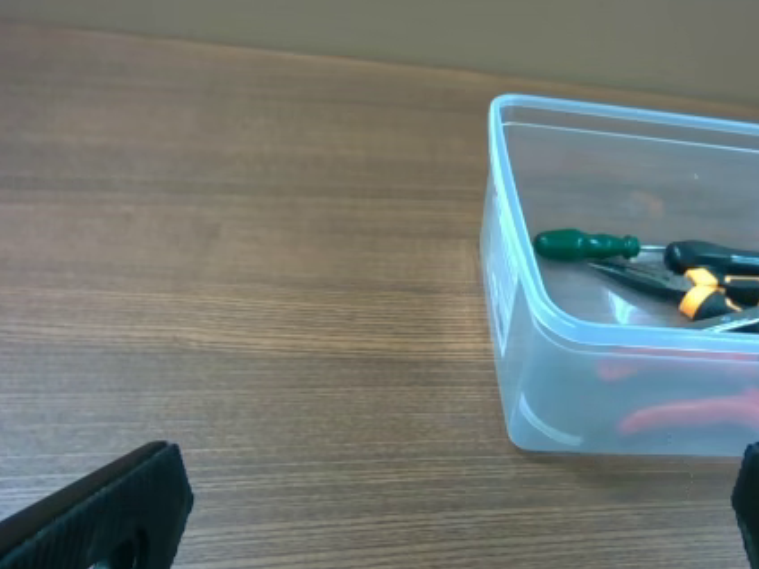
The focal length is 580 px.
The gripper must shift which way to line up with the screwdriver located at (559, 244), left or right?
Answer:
right
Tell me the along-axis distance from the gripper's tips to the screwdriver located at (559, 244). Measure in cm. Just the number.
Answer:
26.9
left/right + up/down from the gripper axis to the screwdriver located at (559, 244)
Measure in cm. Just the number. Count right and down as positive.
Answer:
5.9, 7.9
